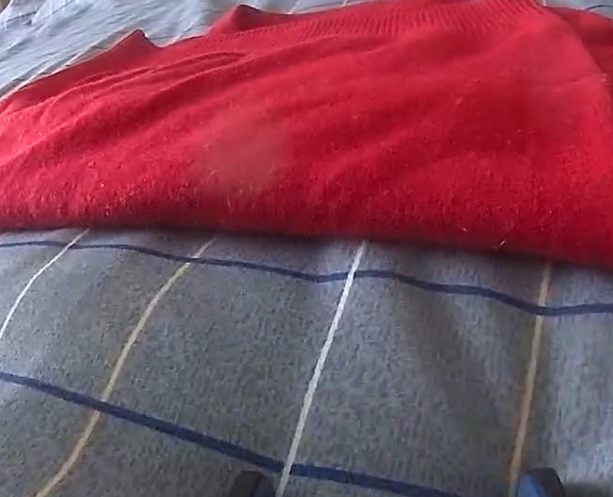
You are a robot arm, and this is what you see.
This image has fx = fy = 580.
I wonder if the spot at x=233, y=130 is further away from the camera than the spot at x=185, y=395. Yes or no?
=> Yes
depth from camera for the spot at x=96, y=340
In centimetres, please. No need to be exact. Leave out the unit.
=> 14
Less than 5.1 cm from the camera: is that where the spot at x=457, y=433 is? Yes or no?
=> No
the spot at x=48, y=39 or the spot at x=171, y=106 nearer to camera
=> spot at x=171, y=106
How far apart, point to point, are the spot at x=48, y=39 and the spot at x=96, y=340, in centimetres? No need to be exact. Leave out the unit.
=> 76
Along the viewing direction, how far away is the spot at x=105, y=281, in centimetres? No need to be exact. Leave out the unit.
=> 16
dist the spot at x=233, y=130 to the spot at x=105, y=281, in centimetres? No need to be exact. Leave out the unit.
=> 6
